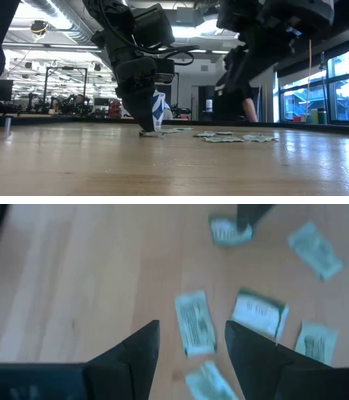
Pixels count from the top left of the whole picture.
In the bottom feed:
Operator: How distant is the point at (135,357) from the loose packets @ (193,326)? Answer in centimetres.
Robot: 12.3 centimetres
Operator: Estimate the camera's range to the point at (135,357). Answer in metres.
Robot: 0.062 metres
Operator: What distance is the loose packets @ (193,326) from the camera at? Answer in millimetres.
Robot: 181 millimetres
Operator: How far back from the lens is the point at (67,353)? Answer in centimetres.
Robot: 18.3 centimetres
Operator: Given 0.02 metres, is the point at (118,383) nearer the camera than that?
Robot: no
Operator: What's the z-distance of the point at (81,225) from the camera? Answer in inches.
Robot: 8.5 inches
